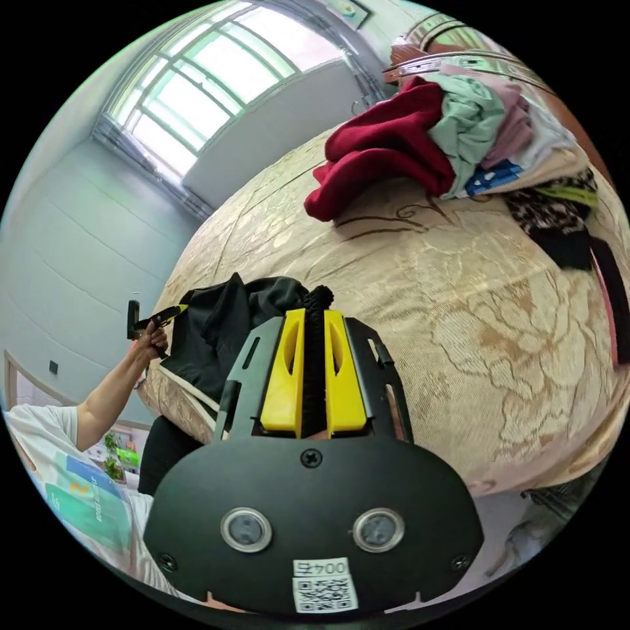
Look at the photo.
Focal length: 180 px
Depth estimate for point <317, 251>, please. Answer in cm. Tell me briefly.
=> That's 43.1 centimeters.
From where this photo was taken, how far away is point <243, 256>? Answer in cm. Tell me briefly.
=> 68.0 centimeters from the camera.
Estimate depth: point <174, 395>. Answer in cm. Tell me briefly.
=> Looks like 53.5 centimeters.
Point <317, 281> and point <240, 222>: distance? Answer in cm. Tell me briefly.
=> Just about 86.0 centimeters.
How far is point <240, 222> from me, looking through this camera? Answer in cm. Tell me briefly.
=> 92.9 centimeters.
